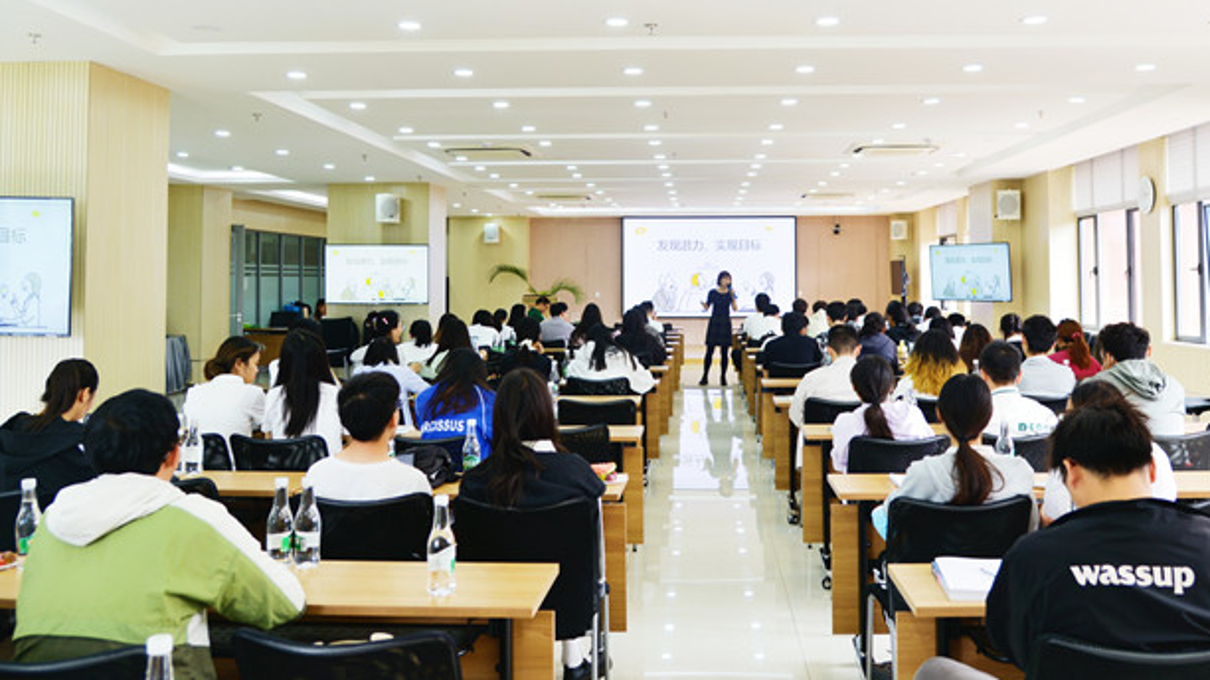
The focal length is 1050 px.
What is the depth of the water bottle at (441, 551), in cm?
259.1
